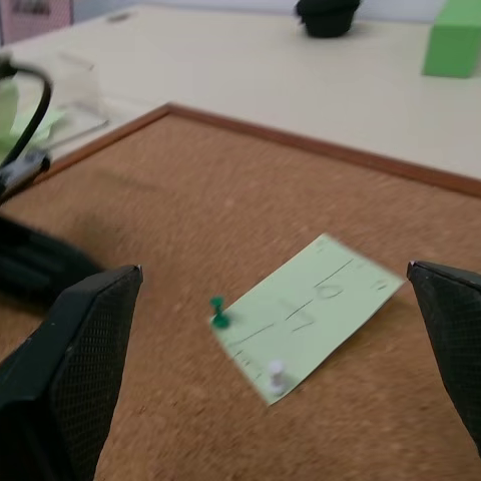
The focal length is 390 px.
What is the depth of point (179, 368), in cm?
16.5
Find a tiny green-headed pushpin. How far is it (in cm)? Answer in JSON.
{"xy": [219, 321], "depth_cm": 17.8}
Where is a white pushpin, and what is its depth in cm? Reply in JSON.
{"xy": [276, 368], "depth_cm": 14.8}
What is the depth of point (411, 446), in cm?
13.2
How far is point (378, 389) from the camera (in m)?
0.149
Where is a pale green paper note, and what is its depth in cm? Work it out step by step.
Position in the image: (312, 305)
Edges: (238, 366), (370, 260)
Size in pixels = sqrt((370 - 238)^2 + (366 - 260)^2) = 169 px
Actual size: about 7.9 cm
Depth = focal length * actual size / size in pixels = 390 * 7.9 / 169 = 18.2 cm
